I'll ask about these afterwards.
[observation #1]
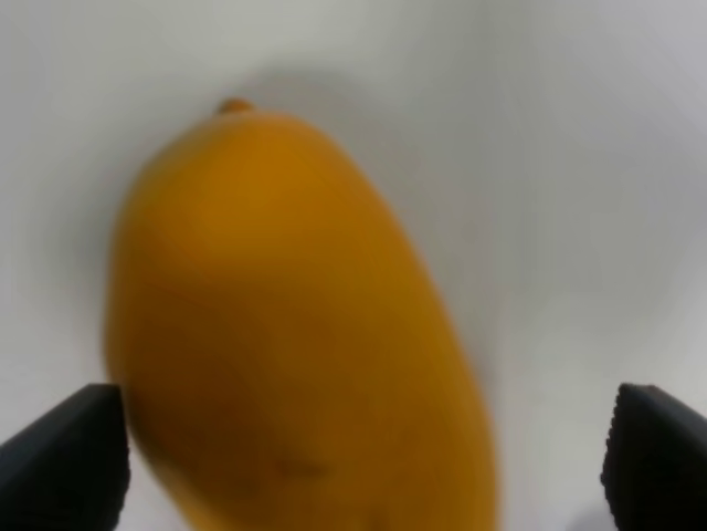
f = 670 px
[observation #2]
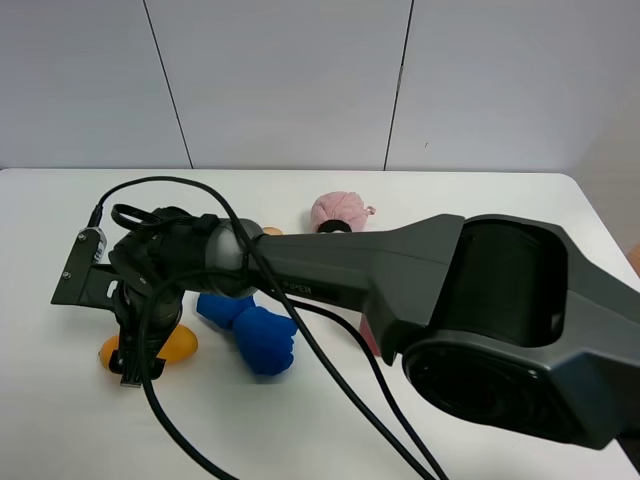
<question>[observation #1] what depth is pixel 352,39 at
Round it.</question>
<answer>16cm</answer>
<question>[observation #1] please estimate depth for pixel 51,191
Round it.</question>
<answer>15cm</answer>
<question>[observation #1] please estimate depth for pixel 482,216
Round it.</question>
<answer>17cm</answer>
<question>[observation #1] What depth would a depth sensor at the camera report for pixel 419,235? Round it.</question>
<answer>16cm</answer>
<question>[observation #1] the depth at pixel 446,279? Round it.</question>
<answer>16cm</answer>
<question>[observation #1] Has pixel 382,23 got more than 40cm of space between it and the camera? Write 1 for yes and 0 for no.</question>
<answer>0</answer>
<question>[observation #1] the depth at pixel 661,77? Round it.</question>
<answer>17cm</answer>
